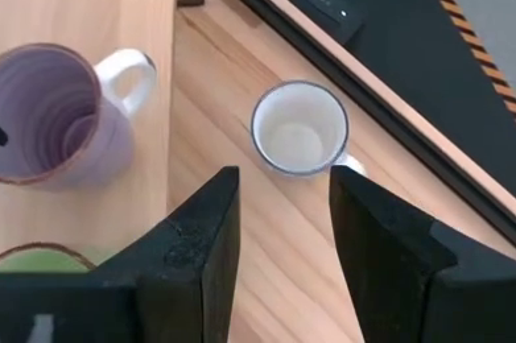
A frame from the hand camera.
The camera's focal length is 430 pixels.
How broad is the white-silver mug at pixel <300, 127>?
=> 0.087 m
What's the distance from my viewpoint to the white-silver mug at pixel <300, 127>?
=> 0.389 m
